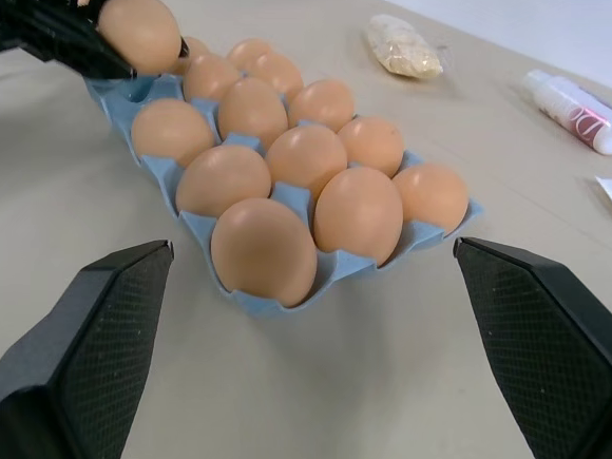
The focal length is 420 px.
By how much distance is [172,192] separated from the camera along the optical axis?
19.9cm

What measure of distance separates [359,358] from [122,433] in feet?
0.38

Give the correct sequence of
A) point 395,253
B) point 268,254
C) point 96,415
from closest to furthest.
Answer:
point 96,415 < point 268,254 < point 395,253

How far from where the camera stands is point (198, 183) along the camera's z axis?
188mm

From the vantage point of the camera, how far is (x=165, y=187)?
194mm

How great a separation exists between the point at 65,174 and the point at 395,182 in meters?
0.19

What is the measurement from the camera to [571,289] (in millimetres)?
71

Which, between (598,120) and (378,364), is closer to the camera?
(378,364)

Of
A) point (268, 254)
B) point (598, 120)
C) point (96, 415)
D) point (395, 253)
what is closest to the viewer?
point (96, 415)

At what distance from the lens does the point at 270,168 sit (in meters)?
0.21

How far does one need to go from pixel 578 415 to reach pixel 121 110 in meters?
0.26

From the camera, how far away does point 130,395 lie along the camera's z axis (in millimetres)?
76

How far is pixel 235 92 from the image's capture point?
0.24 m

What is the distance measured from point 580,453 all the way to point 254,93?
0.22 m

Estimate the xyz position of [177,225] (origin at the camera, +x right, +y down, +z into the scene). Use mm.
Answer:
(-68, -2, 219)

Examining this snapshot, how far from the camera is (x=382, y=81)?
1.478 feet

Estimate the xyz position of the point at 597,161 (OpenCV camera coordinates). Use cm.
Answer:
(25.9, -6.0, 37.1)

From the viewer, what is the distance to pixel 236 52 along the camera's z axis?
32.3 cm

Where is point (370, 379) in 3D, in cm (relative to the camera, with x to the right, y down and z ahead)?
(2.5, 5.9, 16.6)

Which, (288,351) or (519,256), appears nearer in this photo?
(519,256)

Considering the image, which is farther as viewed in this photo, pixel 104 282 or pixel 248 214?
pixel 248 214

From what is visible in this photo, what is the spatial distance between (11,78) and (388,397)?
0.35 m

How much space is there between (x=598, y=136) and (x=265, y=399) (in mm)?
394
